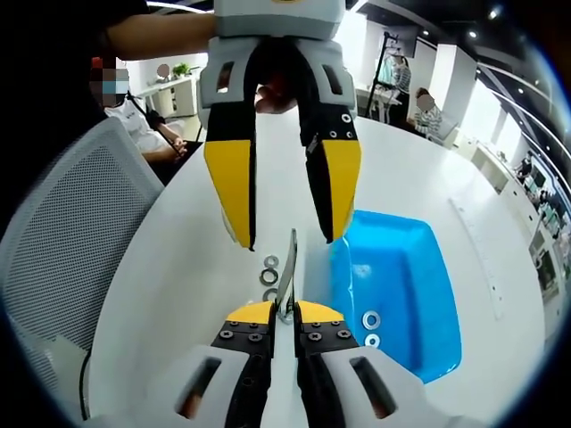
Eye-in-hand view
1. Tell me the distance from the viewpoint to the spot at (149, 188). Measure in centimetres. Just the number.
23.9
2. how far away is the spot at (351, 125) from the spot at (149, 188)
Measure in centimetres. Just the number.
29.5
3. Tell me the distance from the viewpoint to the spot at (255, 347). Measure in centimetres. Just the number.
6.2
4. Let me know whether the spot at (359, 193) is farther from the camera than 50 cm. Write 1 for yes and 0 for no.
0
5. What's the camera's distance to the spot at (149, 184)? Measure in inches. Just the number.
9.4
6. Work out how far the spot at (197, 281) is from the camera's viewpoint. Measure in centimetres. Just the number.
16.9
